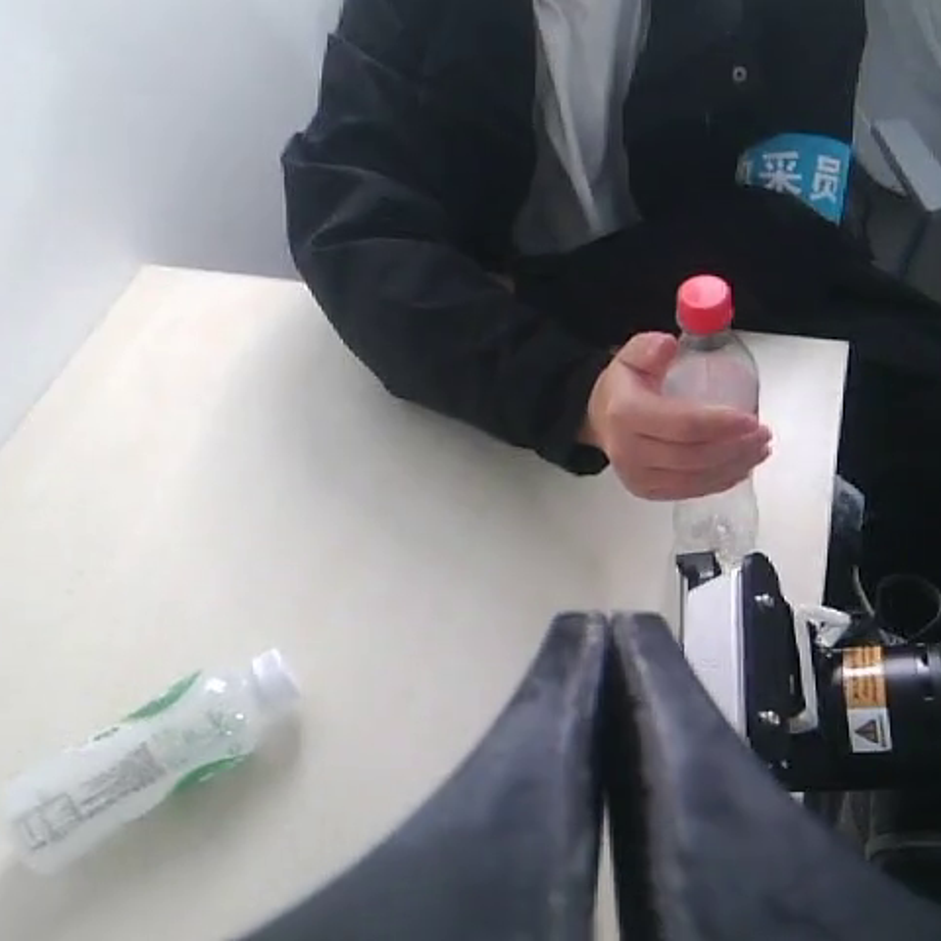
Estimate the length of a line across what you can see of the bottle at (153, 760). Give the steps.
Real size: about 5.2 cm
Edge pixels: (128, 718), (172, 792)
Size in the image = sqrt((172 - 128)^2 + (792 - 718)^2) = 86 px
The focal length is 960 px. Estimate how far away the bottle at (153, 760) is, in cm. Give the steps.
Distance = focal length * real size / size in the image = 960 * 5.2 / 86 = 58.0 cm
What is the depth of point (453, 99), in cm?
74.8
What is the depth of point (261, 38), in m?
1.138
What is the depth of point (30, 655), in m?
0.696
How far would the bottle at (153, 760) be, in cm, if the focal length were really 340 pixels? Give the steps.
Distance = focal length * real size / size in the image = 340 * 5.2 / 86 = 20.6 cm
